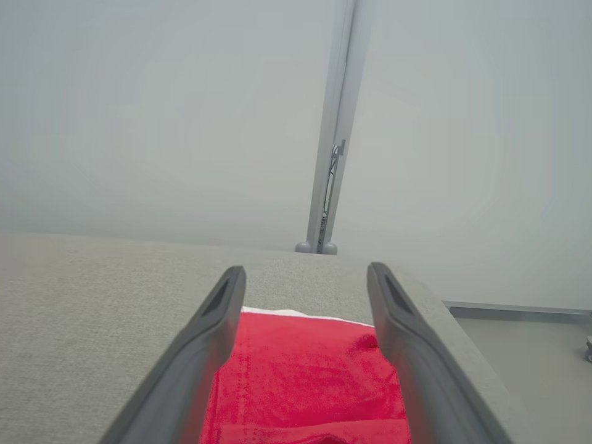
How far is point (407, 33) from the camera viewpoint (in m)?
0.641

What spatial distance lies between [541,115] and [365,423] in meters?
0.840

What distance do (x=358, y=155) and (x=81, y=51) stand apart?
616 millimetres

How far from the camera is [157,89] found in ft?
2.177

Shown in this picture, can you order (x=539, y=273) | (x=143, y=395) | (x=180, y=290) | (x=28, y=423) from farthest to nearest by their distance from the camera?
(x=539, y=273)
(x=180, y=290)
(x=28, y=423)
(x=143, y=395)

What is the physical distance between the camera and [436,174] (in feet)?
2.486

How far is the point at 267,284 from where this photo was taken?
0.387 metres

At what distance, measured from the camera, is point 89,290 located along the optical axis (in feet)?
1.088

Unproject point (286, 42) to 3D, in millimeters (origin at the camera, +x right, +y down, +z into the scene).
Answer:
(-20, -362, 640)

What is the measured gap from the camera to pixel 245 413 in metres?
0.159

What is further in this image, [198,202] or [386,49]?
[198,202]

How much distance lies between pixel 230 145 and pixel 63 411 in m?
0.593

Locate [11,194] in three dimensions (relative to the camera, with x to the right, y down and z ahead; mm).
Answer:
(-690, -67, 735)

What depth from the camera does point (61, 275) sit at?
0.351 meters

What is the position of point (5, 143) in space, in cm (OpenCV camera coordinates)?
(-65.7, -17.7, 69.1)

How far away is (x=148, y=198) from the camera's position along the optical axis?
0.752 m

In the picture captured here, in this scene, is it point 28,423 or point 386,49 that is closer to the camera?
point 28,423

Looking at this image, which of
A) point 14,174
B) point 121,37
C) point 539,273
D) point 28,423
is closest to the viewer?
point 28,423

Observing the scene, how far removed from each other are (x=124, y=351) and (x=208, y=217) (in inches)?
21.07

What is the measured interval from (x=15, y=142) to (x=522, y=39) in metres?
1.132

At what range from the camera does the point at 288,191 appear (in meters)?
0.760

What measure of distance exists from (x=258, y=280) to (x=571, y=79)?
0.833 meters
